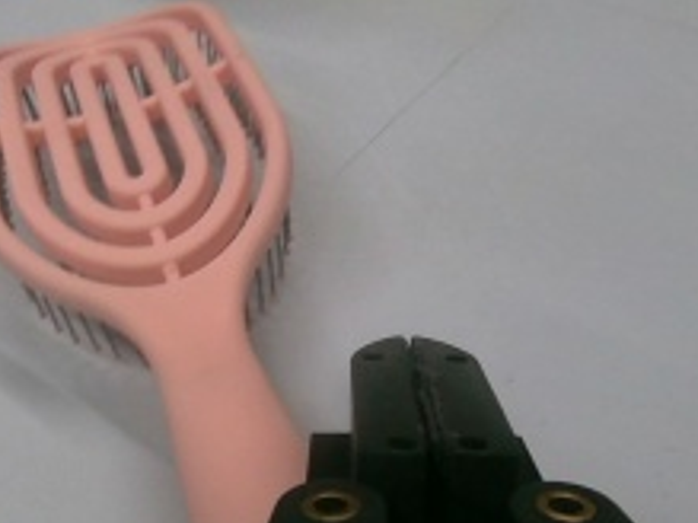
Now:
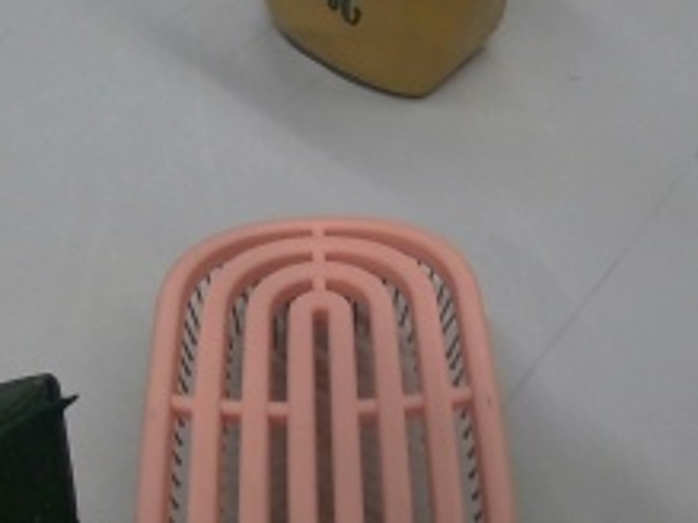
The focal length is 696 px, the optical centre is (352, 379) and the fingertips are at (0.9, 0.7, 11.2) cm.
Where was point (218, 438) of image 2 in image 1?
[29, 148]
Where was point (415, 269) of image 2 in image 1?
[175, 26]
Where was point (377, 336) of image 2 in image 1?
[148, 67]
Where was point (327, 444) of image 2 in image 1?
[123, 131]
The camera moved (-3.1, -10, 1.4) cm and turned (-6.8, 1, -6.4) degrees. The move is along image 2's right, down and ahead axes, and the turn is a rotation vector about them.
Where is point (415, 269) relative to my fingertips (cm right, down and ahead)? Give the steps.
Match in image 1: (175, 26)
Lens distortion: small
Without the rotation = (175, 26) rotated by (6.8, -1, 6.4) degrees = (197, -107)
Parallax in y = -107 - 269 = -376 px
Pixels from centre = -107 - 379 = -486 px
Depth = (focal length · move down - pixels from centre · move ahead) / parallax = (696 · (-10) - (-486) · 1.4) / (-376) = (-6960 - (-680.4)) / (-376) = -6279.6 / (-376) = 16.7 cm
Right of the camera = (x - centre x) · depth / focal length = (415 - 352) · 16.7 / 696 = 1.5 cm
Down from the camera = (y - centre y) · depth / focal length = (269 - 379) · 16.7 / 696 = -2.6 cm
From the fingertips = (right, down, depth) - fingertips = (1.5, -2.6, 16.7) - (0.9, 0.7, 11.2) = (0.6, -3.3, 5.5) cm
Between the fingers? no
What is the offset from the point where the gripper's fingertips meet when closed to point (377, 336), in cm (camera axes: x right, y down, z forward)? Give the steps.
Match in image 1: (148, 67)
Lens distortion: small
Without the rotation = (148, 67) rotated by (6.8, -1, 6.4) degrees = (164, -64)
Parallax in y = -64 - 336 = -400 px
Pixels from centre = -64 - 379 = -443 px
Depth = (focal length · move down - pixels from centre · move ahead) / parallax = (696 · (-10) - (-443) · 1.4) / (-400) = (-6960 - (-620.2)) / (-400) = -6339.8 / (-400) = 15.8 cm
Right of the camera = (x - centre x) · depth / focal length = (377 - 352) · 15.8 / 696 = 0.6 cm
Down from the camera = (y - centre y) · depth / focal length = (336 - 379) · 15.8 / 696 = -1.0 cm
From the fingertips = (right, down, depth) - fingertips = (0.6, -1.0, 15.8) - (0.9, 0.7, 11.2) = (-0.3, -1.7, 4.6) cm
Between the fingers? no
